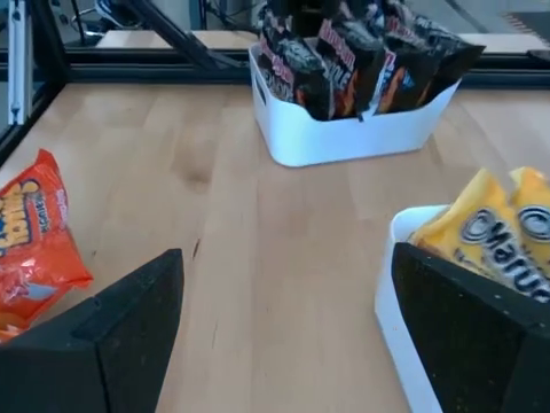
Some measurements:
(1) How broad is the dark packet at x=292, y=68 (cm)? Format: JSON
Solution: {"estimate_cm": 5.2}
